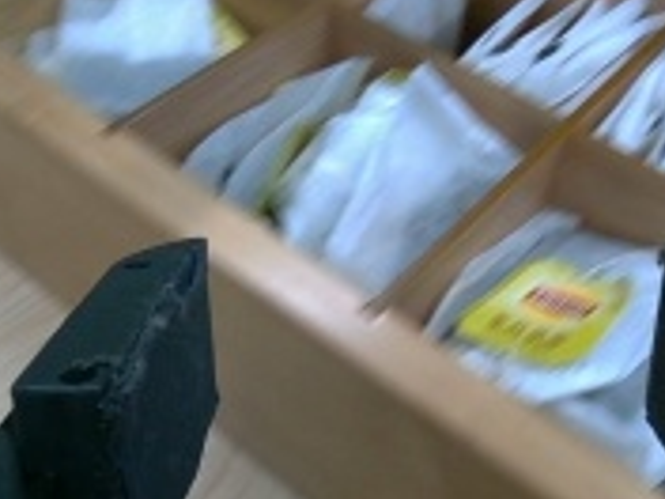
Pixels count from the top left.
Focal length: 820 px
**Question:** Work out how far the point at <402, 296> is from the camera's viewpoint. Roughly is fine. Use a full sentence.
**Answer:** Along the camera's viewing axis, the point at <402, 296> is 15 cm out.

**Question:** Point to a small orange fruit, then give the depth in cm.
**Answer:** I don't see the small orange fruit anywhere in the frame.

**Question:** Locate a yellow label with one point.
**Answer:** <545, 315>

